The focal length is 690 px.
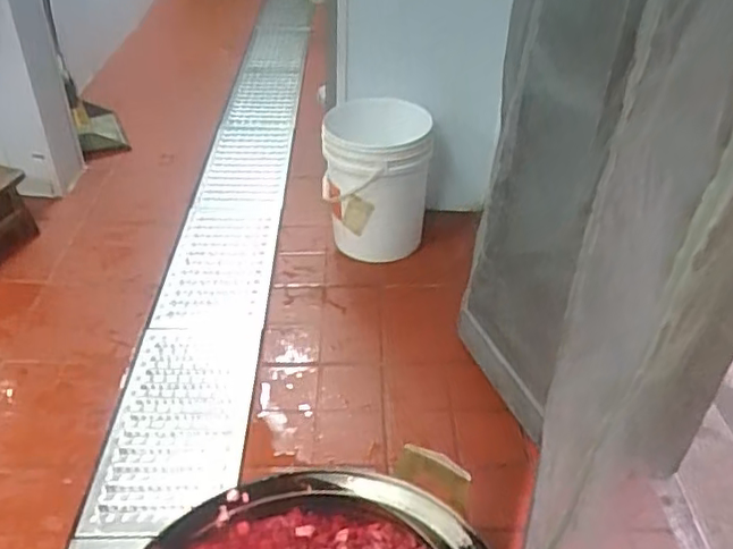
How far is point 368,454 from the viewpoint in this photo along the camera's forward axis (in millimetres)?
1417

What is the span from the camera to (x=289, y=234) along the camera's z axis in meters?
1.999

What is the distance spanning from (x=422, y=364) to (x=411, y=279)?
0.296m

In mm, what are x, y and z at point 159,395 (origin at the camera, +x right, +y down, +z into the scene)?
(-466, 272, 1558)

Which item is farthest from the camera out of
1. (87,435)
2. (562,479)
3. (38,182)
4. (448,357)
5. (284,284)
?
(38,182)

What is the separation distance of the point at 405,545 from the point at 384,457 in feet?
1.027

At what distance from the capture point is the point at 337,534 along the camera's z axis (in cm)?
112.6

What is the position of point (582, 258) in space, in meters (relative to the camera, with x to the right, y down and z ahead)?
(0.356, -0.027, 1.140)

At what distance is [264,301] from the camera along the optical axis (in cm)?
184.0

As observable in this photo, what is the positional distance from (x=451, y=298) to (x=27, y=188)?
1.337 meters

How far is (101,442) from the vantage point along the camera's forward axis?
1.439 meters

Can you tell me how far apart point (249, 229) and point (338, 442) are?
0.811m

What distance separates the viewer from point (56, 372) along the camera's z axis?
1.617 metres

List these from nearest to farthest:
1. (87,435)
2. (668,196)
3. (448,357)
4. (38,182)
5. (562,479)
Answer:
1. (668,196)
2. (562,479)
3. (87,435)
4. (448,357)
5. (38,182)

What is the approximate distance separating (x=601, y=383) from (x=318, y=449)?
0.746 metres

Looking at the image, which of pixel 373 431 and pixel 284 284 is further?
pixel 284 284

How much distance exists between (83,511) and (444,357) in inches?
33.44

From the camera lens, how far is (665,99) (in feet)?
2.671

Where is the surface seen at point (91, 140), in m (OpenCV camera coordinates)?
(-0.949, -0.464, 2.387)

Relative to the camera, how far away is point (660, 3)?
89.3 centimetres

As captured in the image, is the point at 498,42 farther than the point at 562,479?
Yes

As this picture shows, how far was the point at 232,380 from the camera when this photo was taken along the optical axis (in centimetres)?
160.8

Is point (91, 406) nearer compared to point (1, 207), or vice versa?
point (91, 406)
